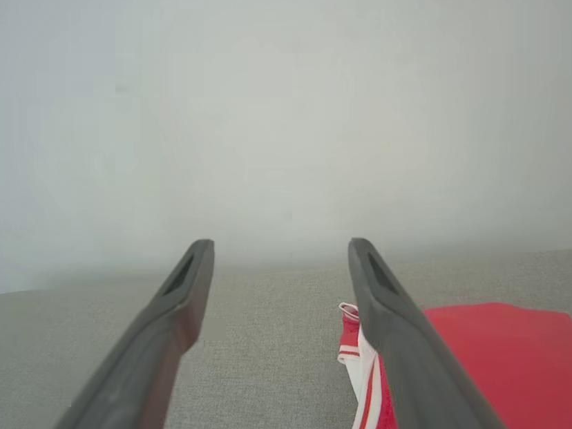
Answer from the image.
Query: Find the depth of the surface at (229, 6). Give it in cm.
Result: 37.2 cm
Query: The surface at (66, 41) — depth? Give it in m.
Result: 0.423 m
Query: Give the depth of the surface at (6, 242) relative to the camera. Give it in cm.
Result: 70.2 cm
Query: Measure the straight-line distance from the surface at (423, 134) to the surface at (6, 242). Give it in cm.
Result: 82.5 cm
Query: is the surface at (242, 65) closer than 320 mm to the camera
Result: no
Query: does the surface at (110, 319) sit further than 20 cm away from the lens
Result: yes
